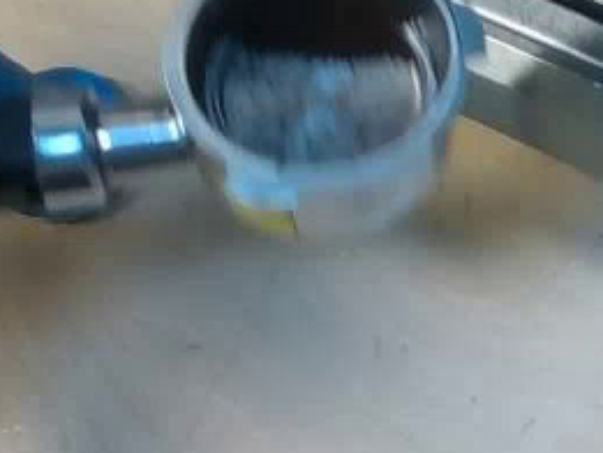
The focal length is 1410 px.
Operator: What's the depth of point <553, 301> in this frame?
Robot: Looks like 0.409 metres.
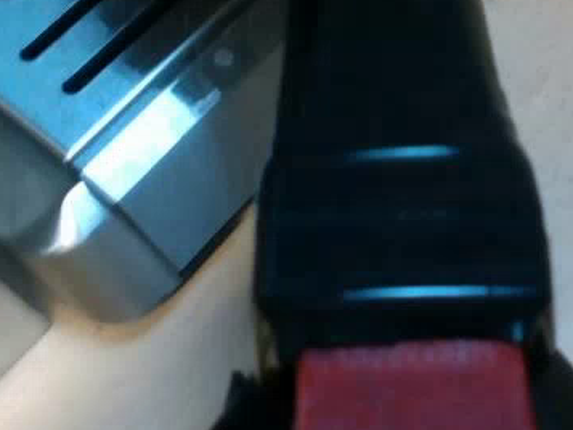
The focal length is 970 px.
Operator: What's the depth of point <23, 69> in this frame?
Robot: Looks like 0.251 metres.
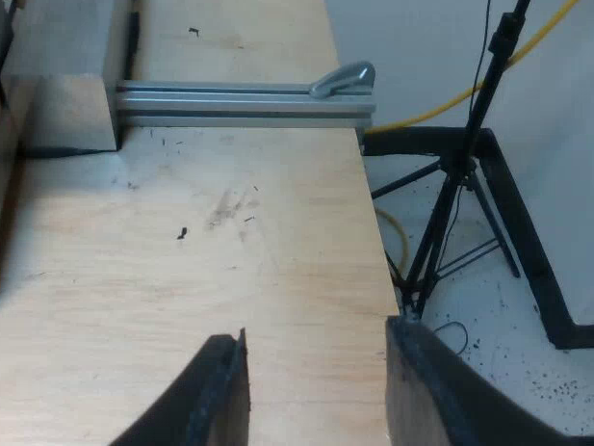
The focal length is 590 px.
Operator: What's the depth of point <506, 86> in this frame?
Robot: Looks like 1.621 metres.
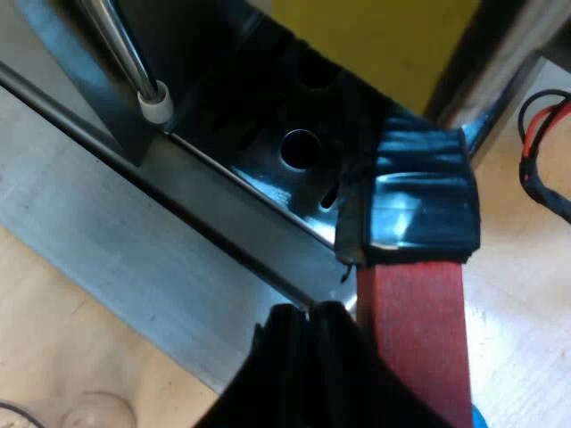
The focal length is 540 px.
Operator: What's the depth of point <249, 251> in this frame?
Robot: Looks like 0.241 metres.
